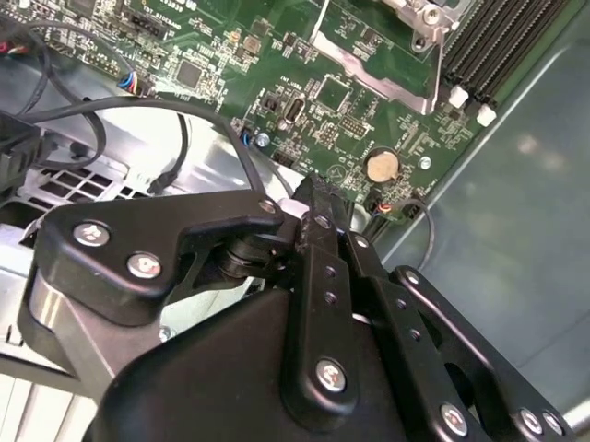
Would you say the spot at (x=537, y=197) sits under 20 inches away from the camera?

Yep.

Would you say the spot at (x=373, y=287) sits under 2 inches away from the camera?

Nope.

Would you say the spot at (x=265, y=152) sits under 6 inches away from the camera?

Nope.

